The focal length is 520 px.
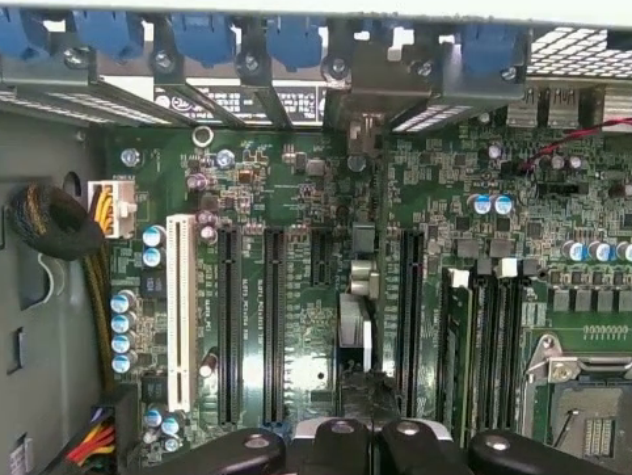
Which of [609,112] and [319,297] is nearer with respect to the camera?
[609,112]

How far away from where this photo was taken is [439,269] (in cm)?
23.5

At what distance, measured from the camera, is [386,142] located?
0.23 meters

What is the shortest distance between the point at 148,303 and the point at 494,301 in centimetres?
15.7

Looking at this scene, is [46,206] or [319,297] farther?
[319,297]

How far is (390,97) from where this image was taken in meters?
0.12

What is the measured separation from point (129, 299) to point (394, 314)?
0.12 meters

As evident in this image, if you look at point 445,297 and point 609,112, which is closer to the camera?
point 609,112

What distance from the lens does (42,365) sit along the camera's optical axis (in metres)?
0.20

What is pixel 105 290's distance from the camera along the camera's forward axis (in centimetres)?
23.4

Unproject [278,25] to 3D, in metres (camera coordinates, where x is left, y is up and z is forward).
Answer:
(0.008, 0.044, 0.107)

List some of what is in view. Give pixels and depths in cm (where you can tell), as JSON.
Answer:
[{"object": "green motherboard", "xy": [578, 209], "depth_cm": 23.2}, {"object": "gpu", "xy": [358, 331]}]

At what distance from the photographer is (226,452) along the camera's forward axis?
0.320 ft

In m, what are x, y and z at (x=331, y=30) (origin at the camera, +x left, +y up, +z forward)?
(-0.003, 0.047, 0.117)

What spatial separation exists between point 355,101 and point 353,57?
1.4 cm

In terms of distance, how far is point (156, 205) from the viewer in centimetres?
23.2

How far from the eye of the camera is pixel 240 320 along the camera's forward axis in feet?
0.78

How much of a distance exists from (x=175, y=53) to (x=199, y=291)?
0.14m
